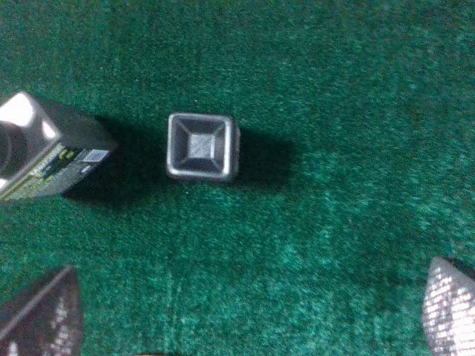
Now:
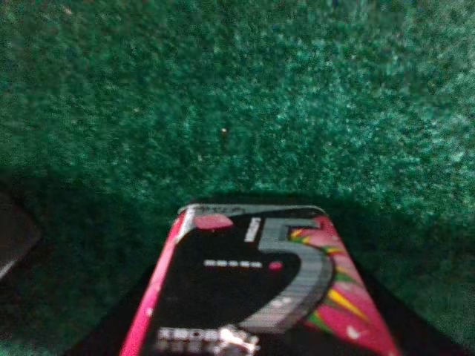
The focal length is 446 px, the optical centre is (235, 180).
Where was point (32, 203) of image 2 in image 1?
[115, 133]
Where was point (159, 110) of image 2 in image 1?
[171, 93]
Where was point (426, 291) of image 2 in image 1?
[276, 165]
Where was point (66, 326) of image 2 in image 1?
[123, 192]
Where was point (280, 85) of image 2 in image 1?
[217, 84]
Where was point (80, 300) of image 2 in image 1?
[131, 178]
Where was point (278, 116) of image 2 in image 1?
[217, 96]
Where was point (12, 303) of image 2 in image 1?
[99, 182]
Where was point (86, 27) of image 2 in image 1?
[145, 63]
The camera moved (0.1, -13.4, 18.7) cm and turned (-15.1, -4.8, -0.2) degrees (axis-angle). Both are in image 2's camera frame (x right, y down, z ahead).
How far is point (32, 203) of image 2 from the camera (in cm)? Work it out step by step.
Match in image 1: (115, 133)
Lens distortion: small
With the camera's turn undone = (115, 133) rotated by (15.1, 4.8, 0.2) degrees = (148, 10)
Parallax in y = 10 - 203 = -193 px
Pixels from centre = 10 - 180 = -170 px
Depth = (focal length × move down - pixels from centre × move ahead) / parallax = (446 × (-13.4) - (-170) × 18.7) / (-193) = (-5976.4 - (-3179)) / (-193) = -2797.4 / (-193) = 14.5 cm
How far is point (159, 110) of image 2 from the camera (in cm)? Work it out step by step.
Match in image 1: (171, 93)
Lens distortion: small
With the camera's turn undone = (171, 93) rotated by (15.1, 4.8, 0.2) degrees = (205, -38)
Parallax in y = -38 - 110 = -148 px
Pixels from centre = -38 - 180 = -218 px
Depth = (focal length × move down - pixels from centre × move ahead) / parallax = (446 × (-13.4) - (-218) × 18.7) / (-148) = (-5976.4 - (-4076.6)) / (-148) = -1899.8 / (-148) = 12.8 cm
